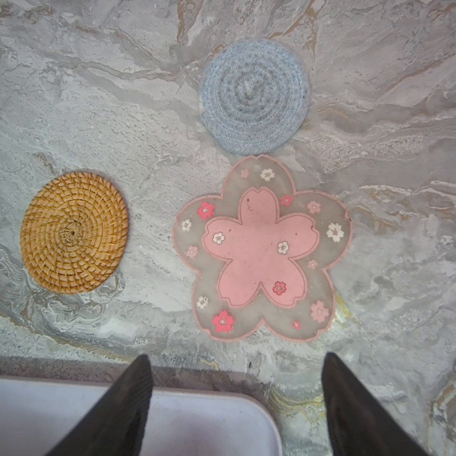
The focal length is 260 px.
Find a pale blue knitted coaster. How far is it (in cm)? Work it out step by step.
Pixel: (254, 86)
Endpoints: (254, 40), (254, 154)
Size in pixels = 154 - 40 = 114 px
Real size ≈ 11.1 cm
Distance from the camera = focal length * real size / size in pixels = 260 * 11.1 / 114 = 25.3 cm
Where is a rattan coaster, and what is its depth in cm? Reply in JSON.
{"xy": [74, 231], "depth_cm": 24.0}
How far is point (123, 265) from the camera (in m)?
0.235
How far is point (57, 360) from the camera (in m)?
0.229
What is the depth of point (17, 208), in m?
0.255
